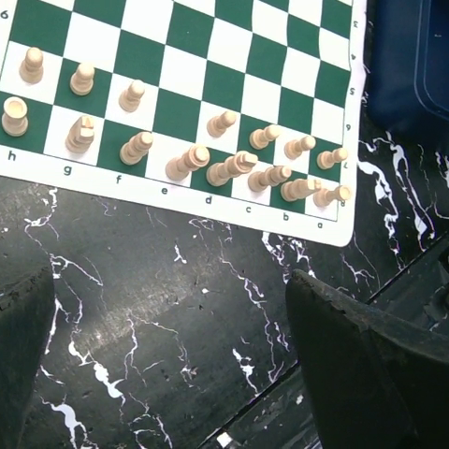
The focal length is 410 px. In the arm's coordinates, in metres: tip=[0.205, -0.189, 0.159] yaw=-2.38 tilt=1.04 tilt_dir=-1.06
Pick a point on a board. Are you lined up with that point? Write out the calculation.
Board: pixel (260, 58)
Going straight down, the gripper lands at: (90, 276)
Offset right in the picture ≈ 0.143 m
Offset up in the picture ≈ 0.189 m
Picture right, in the arm's axes = (cos(yaw), sin(yaw)) = (cos(-2.38), sin(-2.38)) = (-0.724, -0.690)
Picture up, in the arm's axes = (-sin(yaw), cos(yaw)) = (0.690, -0.724)
Move = offset right × picture right + offset up × picture up = 0.143 × (-0.724, -0.690) + 0.189 × (0.690, -0.724) = (0.027, -0.236) m
Target = tip + move = (0.205, -0.189) + (0.027, -0.236) = (0.232, -0.425) m
Length of the move = √(0.027² + (-0.236)²) = 0.238 m
Lined up (within 0.02 m)? 0.238 ≥ 0.02, so no
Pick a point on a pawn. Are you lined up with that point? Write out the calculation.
Pawn: pixel (263, 136)
Going straight down, the gripper lands at: (90, 276)
Offset right in the picture ≈ 0.132 m
Offset up in the picture ≈ 0.113 m
Picture right, in the arm's axes = (cos(yaw), sin(yaw)) = (cos(-2.38), sin(-2.38)) = (-0.724, -0.690)
Picture up, in the arm's axes = (-sin(yaw), cos(yaw)) = (0.690, -0.724)
Move = offset right × picture right + offset up × picture up = 0.132 × (-0.724, -0.690) + 0.113 × (0.690, -0.724) = (-0.018, -0.173) m
Target = tip + move = (0.205, -0.189) + (-0.018, -0.173) = (0.187, -0.362) m
Length of the move = √((-0.018)² + (-0.173)²) = 0.174 m
Lined up (within 0.02 m)? 0.174 ≥ 0.02, so no
